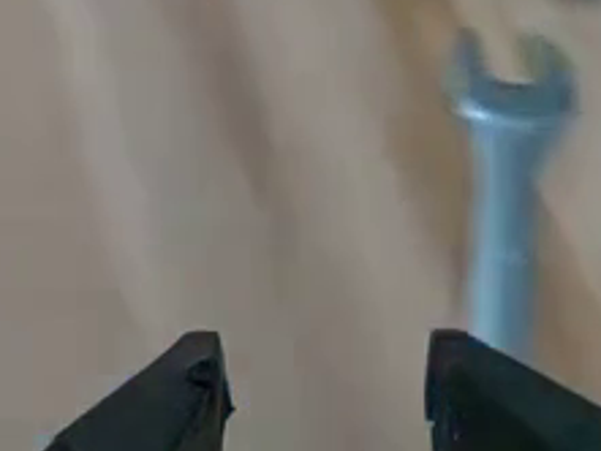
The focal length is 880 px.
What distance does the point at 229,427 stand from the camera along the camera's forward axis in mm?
153

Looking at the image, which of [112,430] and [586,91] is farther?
[586,91]

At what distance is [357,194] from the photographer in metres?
0.179

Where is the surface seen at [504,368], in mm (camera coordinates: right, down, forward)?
(21, 15, 94)

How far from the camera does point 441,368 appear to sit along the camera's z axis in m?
0.100

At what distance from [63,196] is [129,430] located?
0.096 meters

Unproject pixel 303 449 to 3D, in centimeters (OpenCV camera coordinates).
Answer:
(0.0, 3.9, 15.5)

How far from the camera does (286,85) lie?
0.609 ft

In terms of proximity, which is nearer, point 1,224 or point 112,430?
point 112,430

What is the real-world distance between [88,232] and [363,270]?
0.053 meters

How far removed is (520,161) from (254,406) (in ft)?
0.261

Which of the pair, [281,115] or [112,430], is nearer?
[112,430]

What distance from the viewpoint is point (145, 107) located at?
0.176 meters

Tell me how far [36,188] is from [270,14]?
65 millimetres

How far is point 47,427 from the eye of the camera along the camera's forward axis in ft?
0.478

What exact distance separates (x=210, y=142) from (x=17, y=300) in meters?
0.049

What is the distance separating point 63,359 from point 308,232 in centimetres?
5.2

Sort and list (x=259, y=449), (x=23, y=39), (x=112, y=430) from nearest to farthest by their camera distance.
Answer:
(x=112, y=430) < (x=259, y=449) < (x=23, y=39)

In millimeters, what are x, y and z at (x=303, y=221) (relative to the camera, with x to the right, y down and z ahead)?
(0, -1, 173)

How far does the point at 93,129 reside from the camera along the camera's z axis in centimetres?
17.1

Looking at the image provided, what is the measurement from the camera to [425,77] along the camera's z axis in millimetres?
195

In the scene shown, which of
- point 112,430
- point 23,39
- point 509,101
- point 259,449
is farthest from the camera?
point 509,101

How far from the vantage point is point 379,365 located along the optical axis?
0.540 feet
